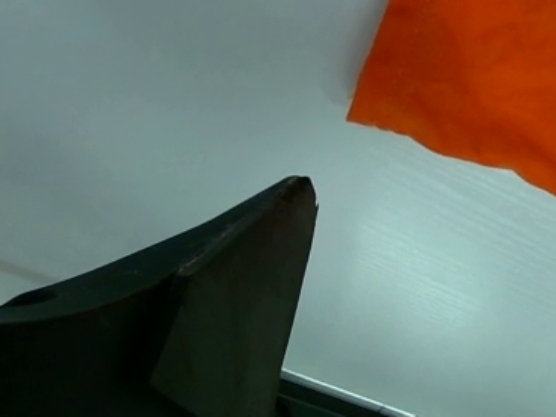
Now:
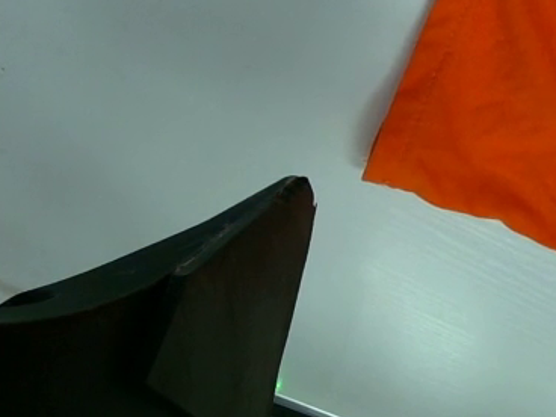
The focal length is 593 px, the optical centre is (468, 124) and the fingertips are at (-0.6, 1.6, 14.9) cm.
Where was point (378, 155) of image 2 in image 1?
[365, 88]
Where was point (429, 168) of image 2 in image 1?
[428, 106]
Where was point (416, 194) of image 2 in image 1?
[412, 137]
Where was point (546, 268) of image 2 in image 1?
out of view
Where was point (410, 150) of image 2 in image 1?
[404, 83]
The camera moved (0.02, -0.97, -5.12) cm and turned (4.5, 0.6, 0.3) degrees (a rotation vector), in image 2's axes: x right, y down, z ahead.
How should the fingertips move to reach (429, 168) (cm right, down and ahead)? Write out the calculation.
Match in image 1: (428, 106)
Lens distortion: small
Corrected for the turn = (428, 106) rotated by (-4.5, -0.6, -0.3) degrees = (422, 153)
Disparity in y = 153 - 168 = -15 px
Pixels from centre = 153 - 124 = 29 px
Depth = (focal length * move down - pixels from centre * move ahead) / disparity = (593 * (-0.97) - 29 * (-5.12)) / (-15) = (-575.21 - (-148.48)) / (-15) = -426.73 / (-15) = 28.4 cm
Right of the camera = (x - centre x) * depth / focal length = (429 - 468) * 28.4 / 593 = -1.9 cm
Down from the camera = (y - centre y) * depth / focal length = (168 - 124) * 28.4 / 593 = 2.1 cm
From the fingertips = (right, down, depth) - fingertips = (-1.9, 2.1, 28.4) - (-0.6, 1.6, 14.9) = (-1.3, 0.5, 13.5) cm
Between the fingers? no
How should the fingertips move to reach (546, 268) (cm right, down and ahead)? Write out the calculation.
Match in image 1: out of view, so can't triangulate
Estimated depth ≈ 31.7 cm
Right of the camera = (x - centre x) * depth / focal length = (546 - 468) * 31.7 / 593 = 4.2 cm
Down from the camera = (y - centre y) * depth / focal length = (268 - 124) * 31.7 / 593 = 7.7 cm
From the fingertips = (right, down, depth) - fingertips = (4.2, 7.7, 31.7) - (-0.6, 1.6, 14.9) = (4.8, 6.1, 16.8) cm
Between the fingers? no
